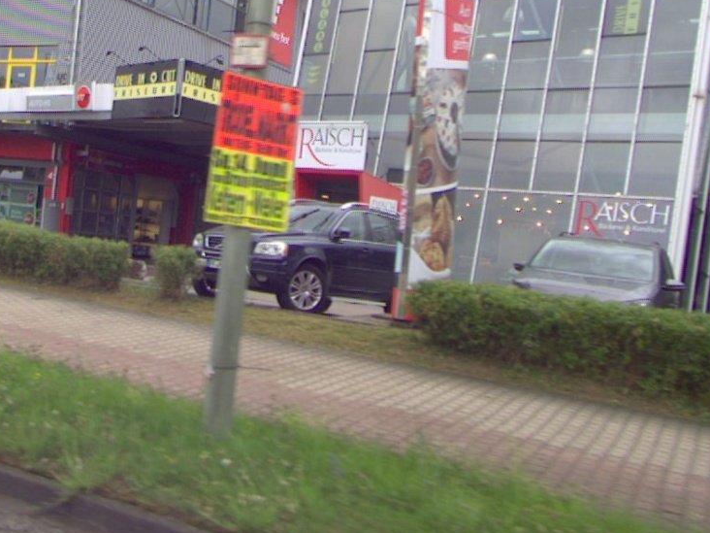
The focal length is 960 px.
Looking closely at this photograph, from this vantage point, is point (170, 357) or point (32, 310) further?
point (32, 310)

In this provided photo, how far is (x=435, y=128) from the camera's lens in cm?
1262

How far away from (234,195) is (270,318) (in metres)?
6.71

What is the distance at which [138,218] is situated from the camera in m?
40.6

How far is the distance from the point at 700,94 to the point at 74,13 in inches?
786

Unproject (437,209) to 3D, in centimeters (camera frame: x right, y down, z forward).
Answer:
(102, -71, 1279)

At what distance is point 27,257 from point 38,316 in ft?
10.8

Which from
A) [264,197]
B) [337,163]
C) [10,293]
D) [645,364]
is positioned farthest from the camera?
[337,163]

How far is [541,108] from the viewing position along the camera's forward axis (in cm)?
2485

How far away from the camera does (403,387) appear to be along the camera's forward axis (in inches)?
369

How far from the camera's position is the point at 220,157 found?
558cm

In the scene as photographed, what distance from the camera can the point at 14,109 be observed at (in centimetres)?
3009

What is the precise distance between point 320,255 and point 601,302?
4.09 meters

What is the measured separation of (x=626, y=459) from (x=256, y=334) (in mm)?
4969

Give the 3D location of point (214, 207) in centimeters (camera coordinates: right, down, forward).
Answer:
(-82, -33, 555)

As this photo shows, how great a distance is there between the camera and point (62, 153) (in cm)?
3205

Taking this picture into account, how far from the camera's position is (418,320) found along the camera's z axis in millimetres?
11557

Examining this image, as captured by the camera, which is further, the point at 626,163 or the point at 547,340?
the point at 626,163

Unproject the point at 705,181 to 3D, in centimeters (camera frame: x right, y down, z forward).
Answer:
(868, -214, 2655)

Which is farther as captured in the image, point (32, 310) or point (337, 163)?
point (337, 163)

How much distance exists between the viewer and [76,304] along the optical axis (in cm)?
1191

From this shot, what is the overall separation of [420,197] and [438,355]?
2187mm

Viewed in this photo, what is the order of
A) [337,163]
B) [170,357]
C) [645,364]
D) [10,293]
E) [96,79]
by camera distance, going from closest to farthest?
[170,357] → [645,364] → [10,293] → [337,163] → [96,79]
